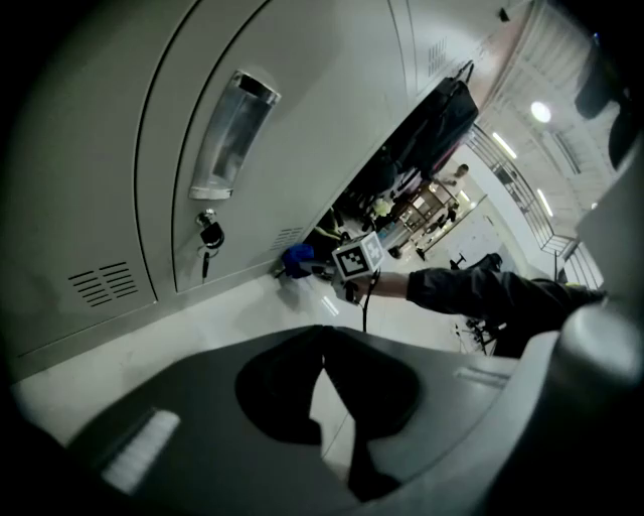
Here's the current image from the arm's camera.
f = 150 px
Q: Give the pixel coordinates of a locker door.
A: (322, 121)
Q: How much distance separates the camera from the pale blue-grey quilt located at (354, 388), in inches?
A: can't see any pale blue-grey quilt
